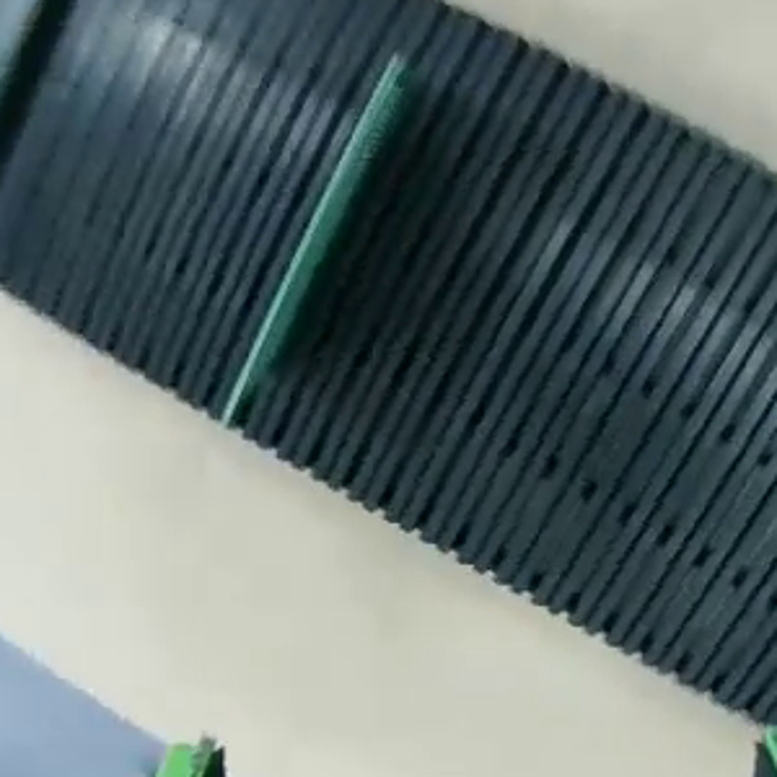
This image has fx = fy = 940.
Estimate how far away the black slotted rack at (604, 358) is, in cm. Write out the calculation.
Real size: about 17.6 cm
Edges: (409, 527), (650, 106)
Size in pixels = sqrt((650 - 409)^2 + (527 - 106)^2) = 485 px
Depth = focal length * real size / size in pixels = 940 * 17.6 / 485 = 34.1 cm
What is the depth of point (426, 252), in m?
0.325
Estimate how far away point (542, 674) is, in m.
0.366
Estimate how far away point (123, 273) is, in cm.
34.4
